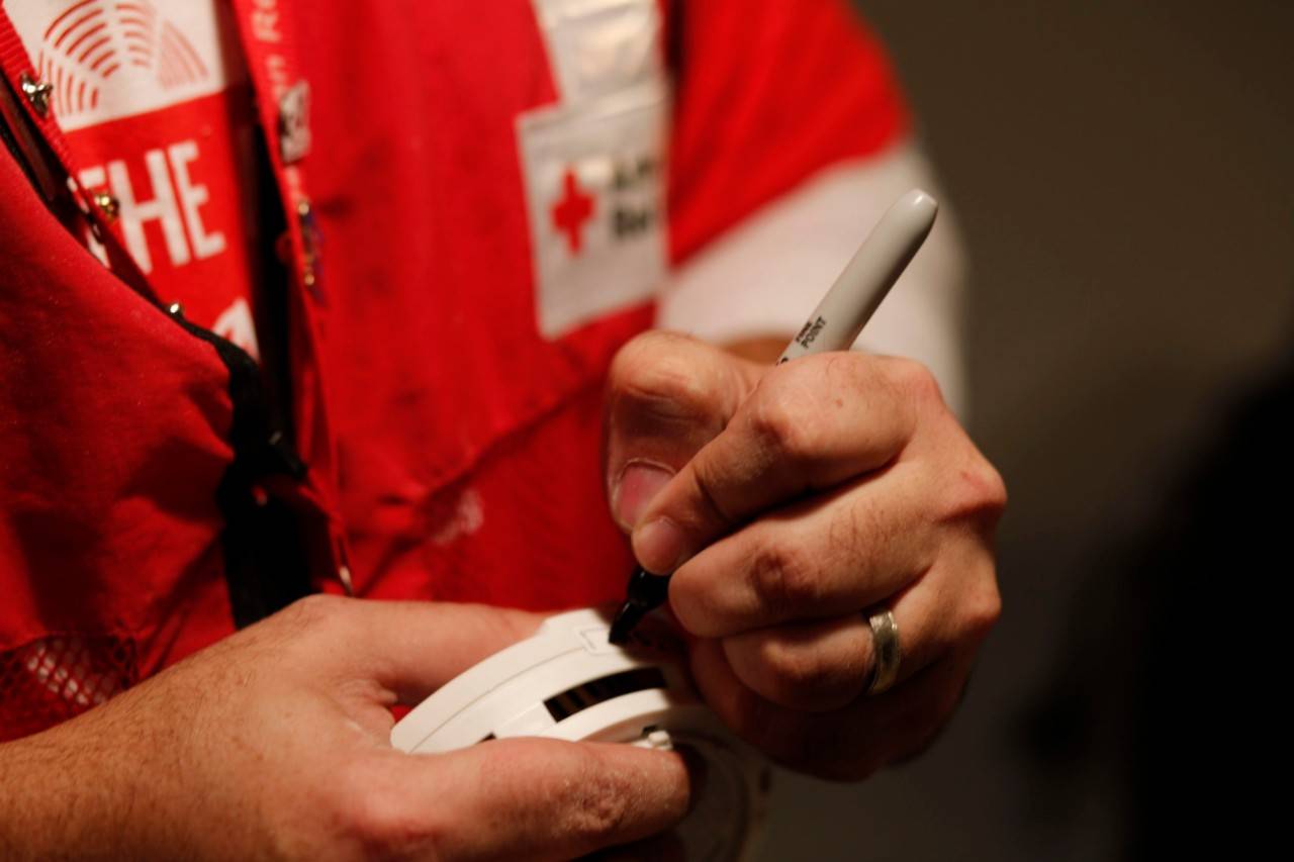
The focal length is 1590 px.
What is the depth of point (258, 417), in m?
0.44
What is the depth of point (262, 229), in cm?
47.3
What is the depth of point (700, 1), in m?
0.60
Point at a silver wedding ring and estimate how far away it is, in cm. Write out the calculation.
Location: (884, 651)
Edge pixels: (882, 692), (886, 611)
Apparent size = sqrt((886 - 882)^2 + (692 - 611)^2) = 81 px
Actual size: about 2.1 cm
Distance from the camera = focal length * actual size / apparent size = 1590 * 2.1 / 81 = 41.2 cm
